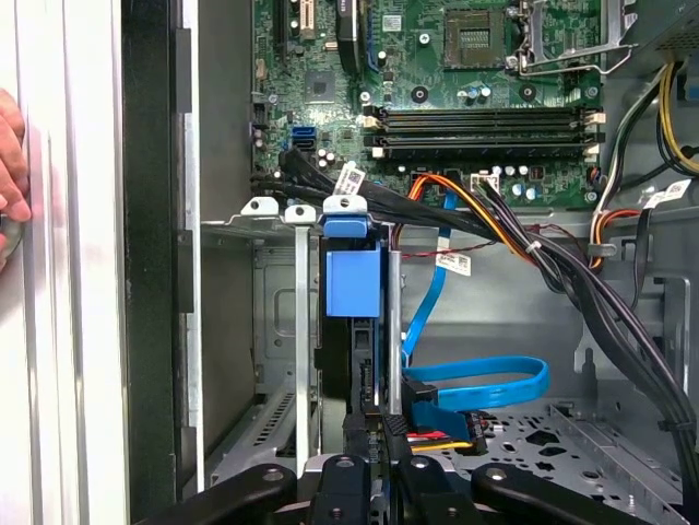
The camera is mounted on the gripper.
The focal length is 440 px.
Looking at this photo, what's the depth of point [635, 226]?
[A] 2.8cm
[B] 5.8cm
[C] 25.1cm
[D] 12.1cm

C

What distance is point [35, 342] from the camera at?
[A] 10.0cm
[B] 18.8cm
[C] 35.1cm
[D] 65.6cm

C

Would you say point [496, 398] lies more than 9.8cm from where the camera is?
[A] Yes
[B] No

A

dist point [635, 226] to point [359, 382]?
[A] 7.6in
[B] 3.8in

A

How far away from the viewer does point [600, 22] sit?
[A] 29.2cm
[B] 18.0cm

A

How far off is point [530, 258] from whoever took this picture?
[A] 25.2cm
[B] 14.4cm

A

